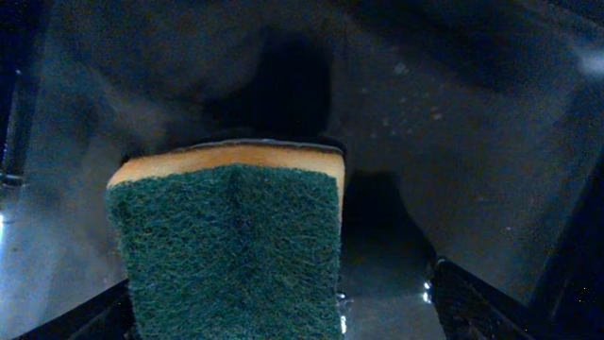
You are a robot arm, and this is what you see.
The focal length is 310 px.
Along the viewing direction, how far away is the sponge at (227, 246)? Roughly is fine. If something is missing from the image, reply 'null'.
Approximately 7 centimeters.

